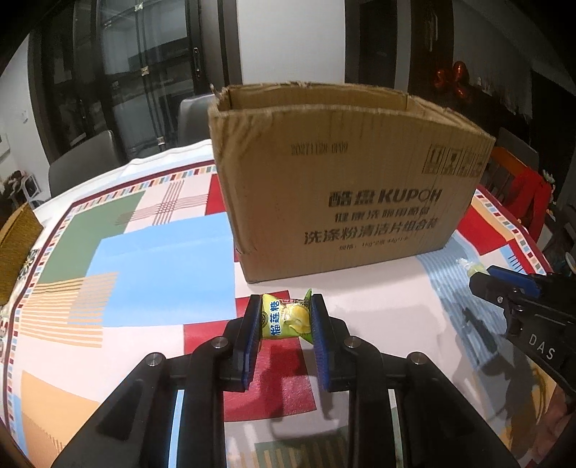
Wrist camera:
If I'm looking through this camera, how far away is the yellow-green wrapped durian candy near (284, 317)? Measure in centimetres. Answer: 10.4 centimetres
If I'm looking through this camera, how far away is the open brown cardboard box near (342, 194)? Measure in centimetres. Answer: 13.8 centimetres
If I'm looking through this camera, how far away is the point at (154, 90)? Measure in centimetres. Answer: 92.0 centimetres
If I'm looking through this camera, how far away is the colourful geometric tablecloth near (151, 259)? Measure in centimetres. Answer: 22.5 centimetres
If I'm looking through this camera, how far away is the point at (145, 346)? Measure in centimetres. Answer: 15.3 centimetres
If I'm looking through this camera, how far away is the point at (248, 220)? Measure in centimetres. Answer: 14.2 centimetres
